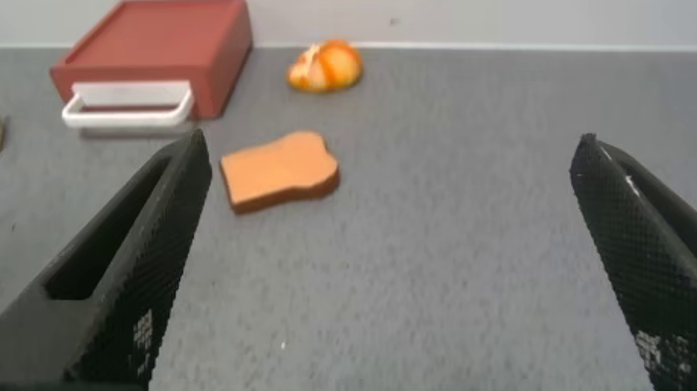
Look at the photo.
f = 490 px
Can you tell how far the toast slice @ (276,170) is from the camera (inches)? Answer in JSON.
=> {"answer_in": 20.5}
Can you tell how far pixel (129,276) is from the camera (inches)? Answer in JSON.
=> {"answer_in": 3.0}
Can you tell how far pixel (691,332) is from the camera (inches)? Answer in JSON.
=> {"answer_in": 3.1}
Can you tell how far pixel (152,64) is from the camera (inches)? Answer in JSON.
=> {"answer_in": 22.8}
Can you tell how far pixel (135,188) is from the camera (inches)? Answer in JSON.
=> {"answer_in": 3.7}
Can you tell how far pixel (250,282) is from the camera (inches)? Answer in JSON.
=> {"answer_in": 17.6}
